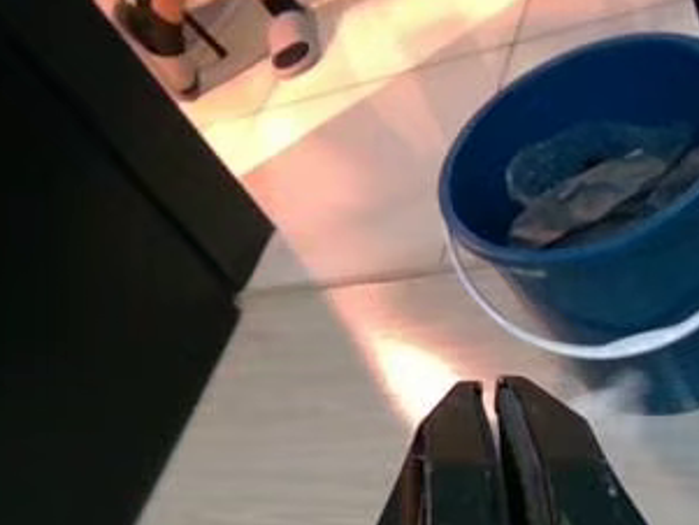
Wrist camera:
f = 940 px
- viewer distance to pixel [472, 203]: 0.929 metres
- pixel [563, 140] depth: 0.950 metres
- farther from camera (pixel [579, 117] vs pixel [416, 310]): pixel [416, 310]
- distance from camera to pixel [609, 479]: 0.083 metres
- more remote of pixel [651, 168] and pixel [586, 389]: pixel [586, 389]
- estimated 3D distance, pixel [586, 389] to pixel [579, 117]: 0.289 metres
